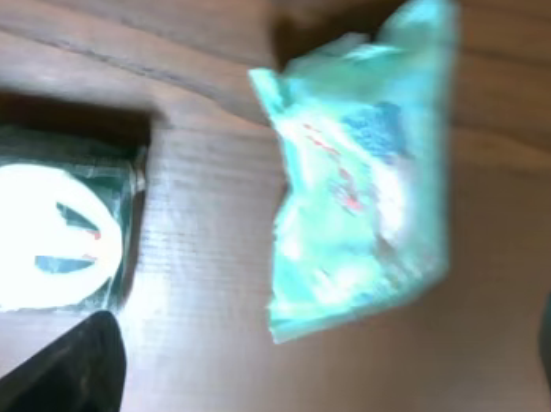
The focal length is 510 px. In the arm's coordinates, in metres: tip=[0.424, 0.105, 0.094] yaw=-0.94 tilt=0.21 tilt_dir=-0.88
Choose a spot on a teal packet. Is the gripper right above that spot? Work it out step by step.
Teal packet: at (356, 103)
Where the gripper would land: (257, 131)
Offset right in the image ≈ 0.028 m
Offset up in the image ≈ 0.022 m
Image right, in the arm's axes = (cos(yaw), sin(yaw)) = (cos(-0.94), sin(-0.94)) = (0.590, -0.808)
Image up, in the arm's axes = (-sin(yaw), cos(yaw)) = (0.808, 0.590)
Move = offset right · image right + offset up · image up = 0.028 · (0.590, -0.808) + 0.022 · (0.808, 0.590) = (0.034, -0.010) m
Target = tip + move = (0.424, 0.105) + (0.034, -0.010) = (0.458, 0.095) m
Length of the move = √(0.034² + (-0.010)²) = 0.035 m
Lined up (within 0.02 m)? 0.035 ≥ 0.02, so no
